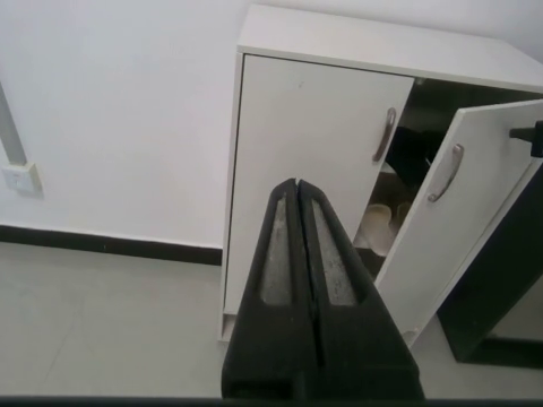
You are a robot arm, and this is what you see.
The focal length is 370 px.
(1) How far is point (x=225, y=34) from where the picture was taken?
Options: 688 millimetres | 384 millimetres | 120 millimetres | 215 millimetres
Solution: 688 millimetres
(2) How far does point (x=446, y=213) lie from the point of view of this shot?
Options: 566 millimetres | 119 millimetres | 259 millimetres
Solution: 566 millimetres
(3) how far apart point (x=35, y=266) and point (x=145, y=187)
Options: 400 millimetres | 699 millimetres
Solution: 400 millimetres
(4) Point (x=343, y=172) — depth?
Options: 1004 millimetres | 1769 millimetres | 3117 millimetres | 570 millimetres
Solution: 570 millimetres
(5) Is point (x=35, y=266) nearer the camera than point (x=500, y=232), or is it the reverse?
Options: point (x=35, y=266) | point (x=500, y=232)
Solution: point (x=500, y=232)
